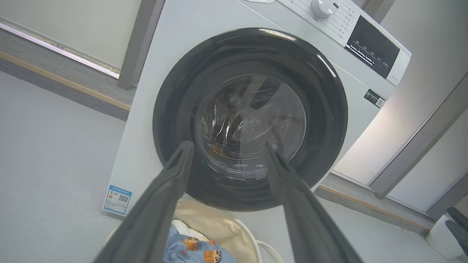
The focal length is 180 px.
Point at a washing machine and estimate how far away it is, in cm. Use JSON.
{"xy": [275, 71], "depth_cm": 42.4}
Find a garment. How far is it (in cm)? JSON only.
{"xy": [187, 250], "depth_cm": 42.9}
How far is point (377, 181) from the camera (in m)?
1.754
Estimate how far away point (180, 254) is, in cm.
41.4
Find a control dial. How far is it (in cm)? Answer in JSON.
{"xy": [325, 11], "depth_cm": 37.9}
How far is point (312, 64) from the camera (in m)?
0.395
